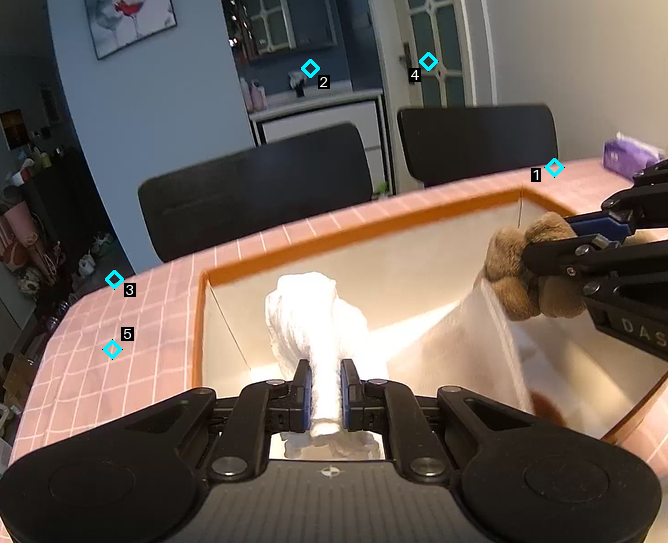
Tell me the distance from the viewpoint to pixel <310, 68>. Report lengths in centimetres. 202.4 centimeters
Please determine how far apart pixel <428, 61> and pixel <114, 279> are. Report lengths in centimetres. 244.6 centimeters
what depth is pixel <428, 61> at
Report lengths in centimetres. 140.3 centimeters
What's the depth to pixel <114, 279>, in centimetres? 210.8 centimeters
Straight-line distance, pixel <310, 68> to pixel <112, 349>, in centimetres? 224.9 centimeters
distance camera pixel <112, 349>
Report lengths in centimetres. 34.7 centimeters
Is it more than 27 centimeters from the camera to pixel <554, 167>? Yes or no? Yes
